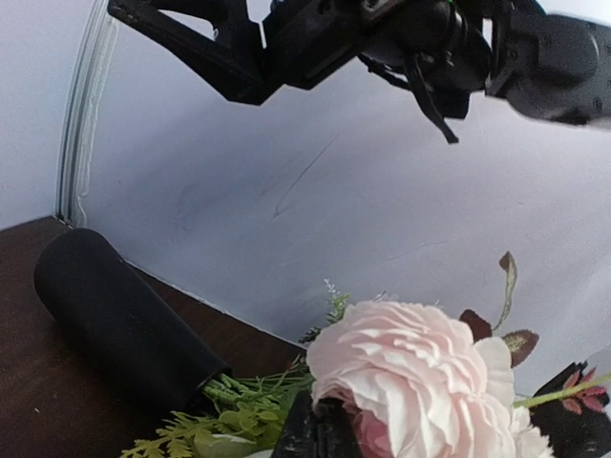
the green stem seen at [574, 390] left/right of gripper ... right
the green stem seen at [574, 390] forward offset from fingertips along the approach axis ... 0.05 meters
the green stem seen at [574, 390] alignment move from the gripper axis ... right 0.21 meters / down 0.10 meters
